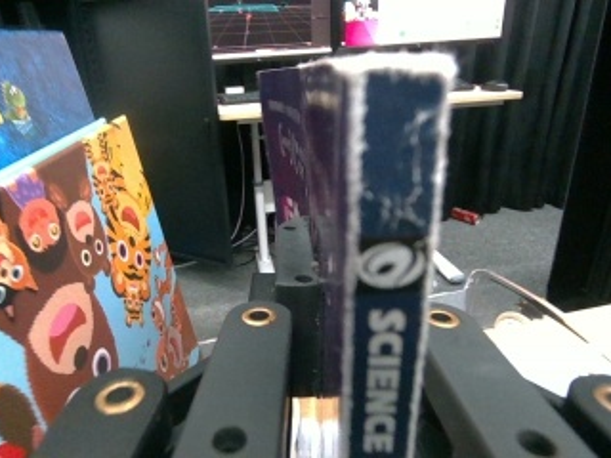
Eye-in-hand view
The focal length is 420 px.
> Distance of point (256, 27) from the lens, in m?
1.51 meters.
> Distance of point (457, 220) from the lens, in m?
2.32 meters.
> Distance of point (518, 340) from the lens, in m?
0.25 meters.
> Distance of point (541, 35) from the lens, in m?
2.07 meters.
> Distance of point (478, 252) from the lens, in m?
1.99 meters.
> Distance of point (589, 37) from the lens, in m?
2.09 meters.
